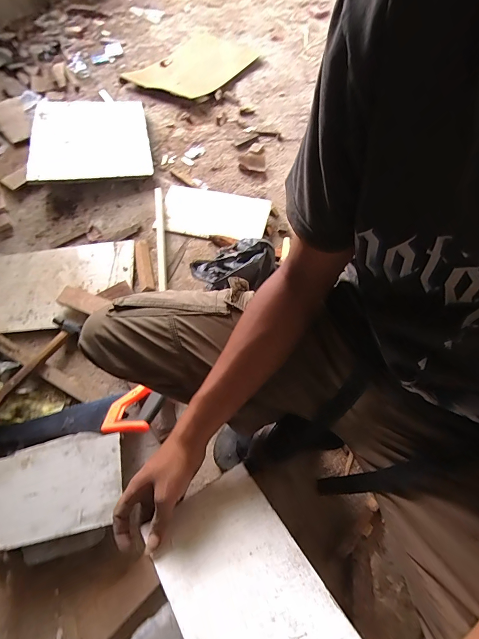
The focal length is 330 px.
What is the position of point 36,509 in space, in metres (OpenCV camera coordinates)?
(-0.362, 0.340, 0.585)

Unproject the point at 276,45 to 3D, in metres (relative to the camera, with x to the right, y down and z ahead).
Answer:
(0.186, -1.366, 1.632)

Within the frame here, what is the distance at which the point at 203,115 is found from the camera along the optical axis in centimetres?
133.1

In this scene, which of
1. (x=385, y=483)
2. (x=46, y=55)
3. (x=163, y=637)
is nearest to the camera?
(x=385, y=483)

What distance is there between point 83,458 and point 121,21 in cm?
208.9

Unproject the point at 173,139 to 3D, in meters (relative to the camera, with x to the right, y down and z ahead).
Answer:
(-0.251, -0.691, 1.254)

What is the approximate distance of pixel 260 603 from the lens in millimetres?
353

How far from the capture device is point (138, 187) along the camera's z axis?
104.5cm

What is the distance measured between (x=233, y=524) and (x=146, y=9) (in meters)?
2.371

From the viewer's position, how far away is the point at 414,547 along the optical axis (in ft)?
1.216

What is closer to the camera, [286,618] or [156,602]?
[286,618]

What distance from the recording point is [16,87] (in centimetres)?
138.5

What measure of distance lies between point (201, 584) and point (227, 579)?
0.029 m

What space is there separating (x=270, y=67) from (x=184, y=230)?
1.067m

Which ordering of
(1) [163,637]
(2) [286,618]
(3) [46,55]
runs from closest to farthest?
(2) [286,618] → (1) [163,637] → (3) [46,55]

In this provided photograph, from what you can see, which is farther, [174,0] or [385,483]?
[174,0]

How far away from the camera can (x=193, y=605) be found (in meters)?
0.349

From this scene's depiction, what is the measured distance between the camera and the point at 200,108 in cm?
134.7

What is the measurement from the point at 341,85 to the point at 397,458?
385 mm

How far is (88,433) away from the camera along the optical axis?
652 millimetres

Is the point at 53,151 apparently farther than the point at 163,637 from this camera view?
Yes

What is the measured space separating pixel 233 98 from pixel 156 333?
1.327 m

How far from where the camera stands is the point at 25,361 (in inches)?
30.02
